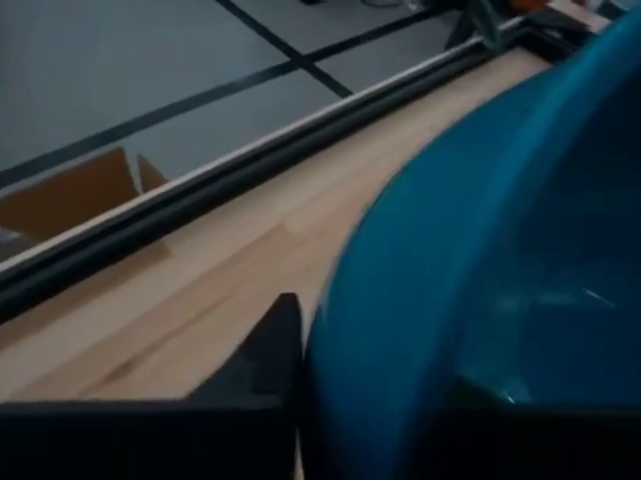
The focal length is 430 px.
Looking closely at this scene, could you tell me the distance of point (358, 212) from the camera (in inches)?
13.16

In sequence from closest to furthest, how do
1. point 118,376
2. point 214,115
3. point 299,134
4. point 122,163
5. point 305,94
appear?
point 118,376 → point 299,134 → point 122,163 → point 214,115 → point 305,94

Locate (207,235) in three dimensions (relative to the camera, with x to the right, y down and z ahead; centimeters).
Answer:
(-7.9, -0.3, 29.7)

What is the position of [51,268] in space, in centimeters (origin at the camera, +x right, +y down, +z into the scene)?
(-16.1, 1.7, 24.5)

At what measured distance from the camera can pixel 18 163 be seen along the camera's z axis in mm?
1315

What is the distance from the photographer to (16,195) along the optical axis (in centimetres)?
42.4

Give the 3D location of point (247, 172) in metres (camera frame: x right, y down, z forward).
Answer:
(-0.055, -0.050, 0.319)

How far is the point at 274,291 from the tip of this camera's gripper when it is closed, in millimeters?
174

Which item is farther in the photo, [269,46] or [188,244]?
[269,46]

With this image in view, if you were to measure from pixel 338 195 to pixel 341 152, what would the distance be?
50 mm

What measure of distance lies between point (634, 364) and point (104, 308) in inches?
9.96

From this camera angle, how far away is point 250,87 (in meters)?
1.765

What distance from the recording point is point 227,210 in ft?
1.029

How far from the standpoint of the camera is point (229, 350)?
0.826 ft

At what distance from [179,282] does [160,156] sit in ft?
4.267

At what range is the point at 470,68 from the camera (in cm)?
49.0

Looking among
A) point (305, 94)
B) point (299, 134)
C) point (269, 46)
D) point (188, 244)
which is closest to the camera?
point (188, 244)

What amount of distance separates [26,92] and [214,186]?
1.660 m

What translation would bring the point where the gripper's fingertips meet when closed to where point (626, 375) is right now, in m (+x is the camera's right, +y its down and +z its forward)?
(0.092, 0.021, 0.028)

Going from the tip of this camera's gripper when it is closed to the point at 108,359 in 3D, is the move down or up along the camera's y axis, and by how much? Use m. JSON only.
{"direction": "down", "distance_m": 0.048}

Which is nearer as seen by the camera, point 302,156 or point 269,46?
point 302,156

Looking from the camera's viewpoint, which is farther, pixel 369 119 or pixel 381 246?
pixel 369 119

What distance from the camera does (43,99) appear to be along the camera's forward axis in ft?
4.943

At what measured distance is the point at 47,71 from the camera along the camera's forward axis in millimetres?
1606

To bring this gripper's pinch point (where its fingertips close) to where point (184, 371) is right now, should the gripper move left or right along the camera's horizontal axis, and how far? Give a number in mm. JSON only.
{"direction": "left", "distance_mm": 78}

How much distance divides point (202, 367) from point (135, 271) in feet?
0.260

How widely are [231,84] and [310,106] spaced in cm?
33.6
